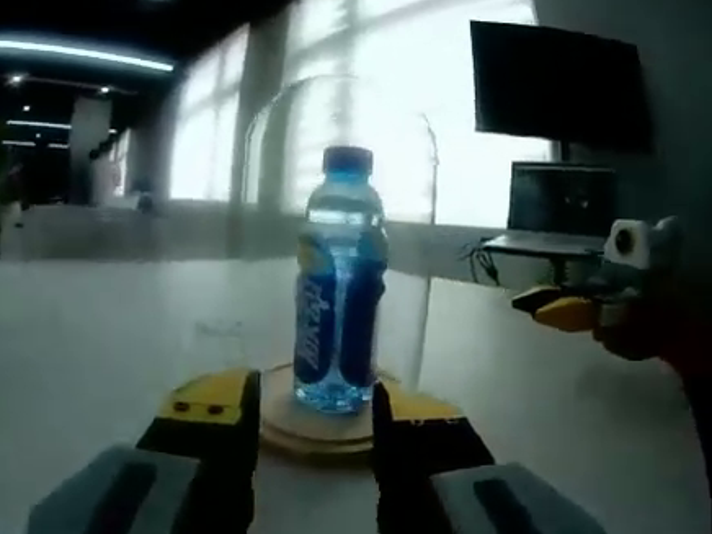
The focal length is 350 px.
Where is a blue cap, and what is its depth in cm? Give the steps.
Pixel: (340, 157)
Opposite edges: (323, 158), (371, 160)
Span in pixels = √((371 - 323)² + (160 - 158)²) = 48 px
True span ≈ 3.6 cm
Depth = focal length × true span / span in pixels = 350 × 3.6 / 48 = 26.2 cm
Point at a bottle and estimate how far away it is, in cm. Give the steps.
Pixel: (343, 247)
Opposite edges: (300, 276), (383, 282)
Span in pixels = √((383 - 300)² + (282 - 276)²) = 83 px
True span ≈ 6.3 cm
Depth = focal length × true span / span in pixels = 350 × 6.3 / 83 = 26.6 cm
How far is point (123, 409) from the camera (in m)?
0.23
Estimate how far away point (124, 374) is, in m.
0.29
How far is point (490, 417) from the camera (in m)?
0.26
